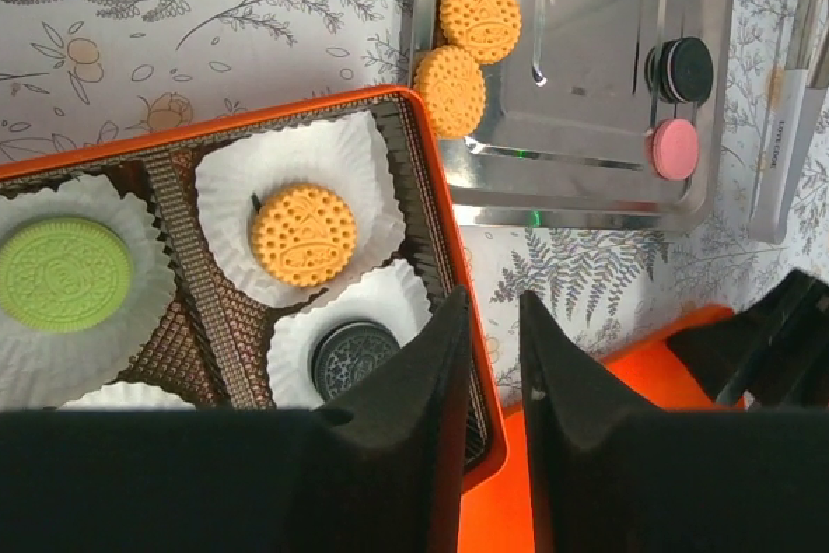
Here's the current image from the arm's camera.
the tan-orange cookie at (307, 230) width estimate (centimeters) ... 4.6
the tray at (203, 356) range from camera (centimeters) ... 26.4
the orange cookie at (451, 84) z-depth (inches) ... 12.3
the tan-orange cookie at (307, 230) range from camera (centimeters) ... 28.0
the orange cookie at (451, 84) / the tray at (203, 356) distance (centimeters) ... 17.5
